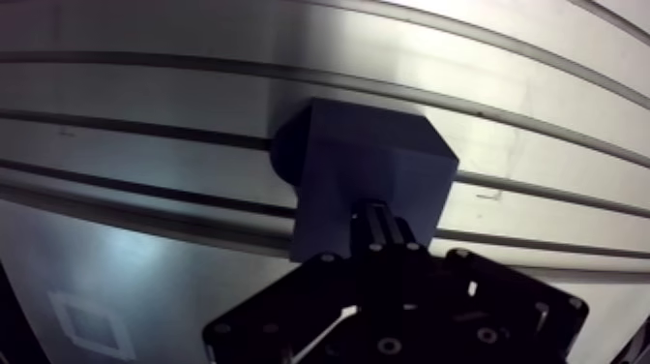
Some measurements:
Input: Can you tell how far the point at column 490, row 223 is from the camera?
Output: Roughly 27cm
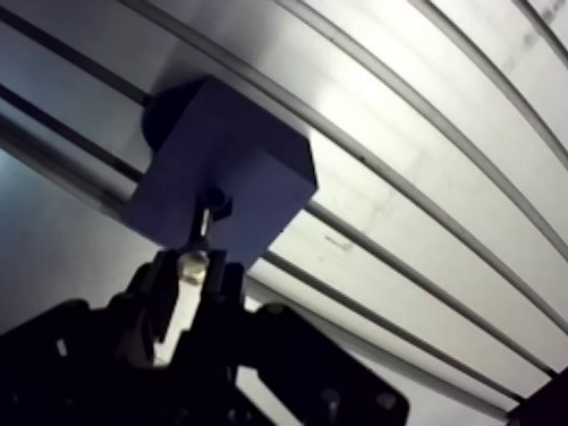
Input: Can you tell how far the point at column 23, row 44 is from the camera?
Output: Roughly 23cm
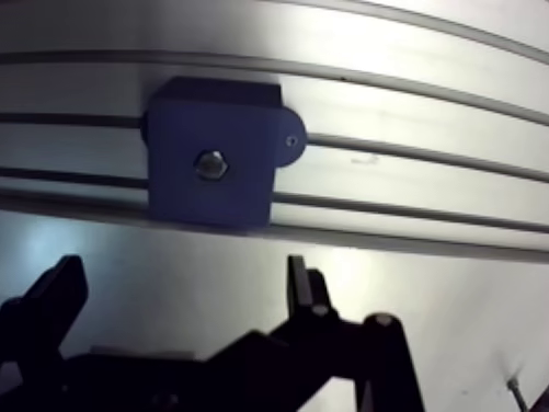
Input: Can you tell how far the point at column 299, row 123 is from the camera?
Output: Roughly 28cm
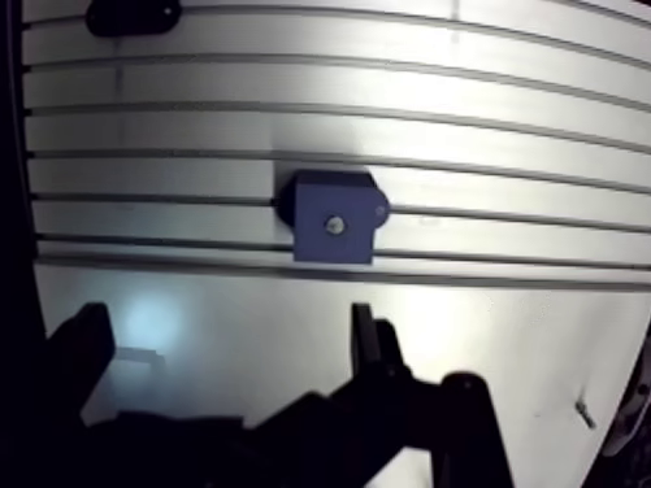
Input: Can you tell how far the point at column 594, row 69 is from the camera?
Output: Roughly 47cm
